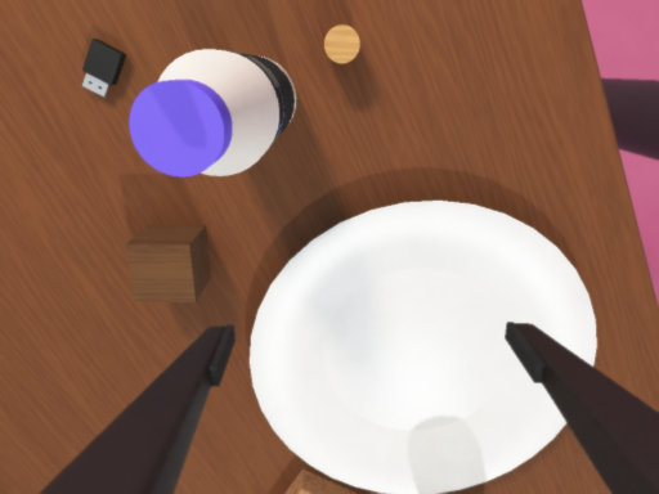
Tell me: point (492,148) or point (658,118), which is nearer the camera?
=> Point (492,148)
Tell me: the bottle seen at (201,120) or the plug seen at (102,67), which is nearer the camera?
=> The bottle
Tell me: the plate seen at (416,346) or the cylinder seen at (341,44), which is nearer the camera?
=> The cylinder
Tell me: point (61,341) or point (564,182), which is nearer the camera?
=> Point (564,182)
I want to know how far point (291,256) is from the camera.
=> 33.6 centimeters
